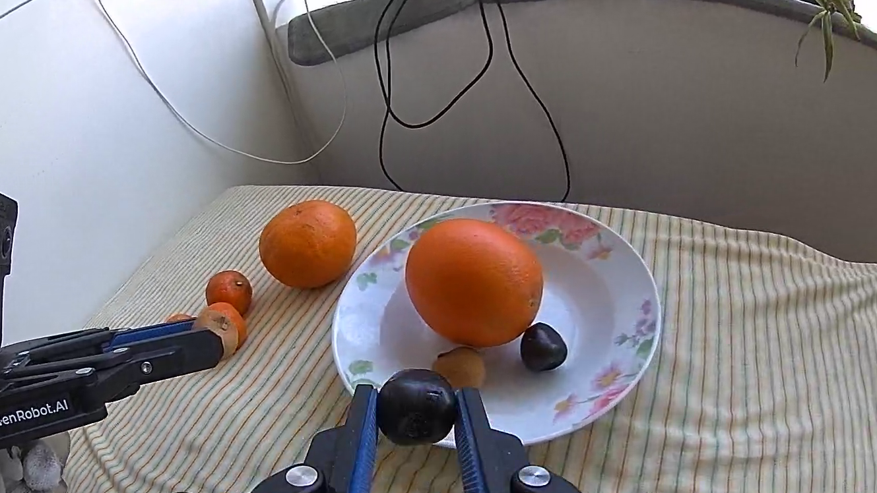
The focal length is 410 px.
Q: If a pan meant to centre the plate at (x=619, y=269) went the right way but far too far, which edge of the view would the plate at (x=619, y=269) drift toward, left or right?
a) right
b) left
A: b)
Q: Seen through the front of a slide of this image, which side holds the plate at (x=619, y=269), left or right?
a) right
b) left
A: a)
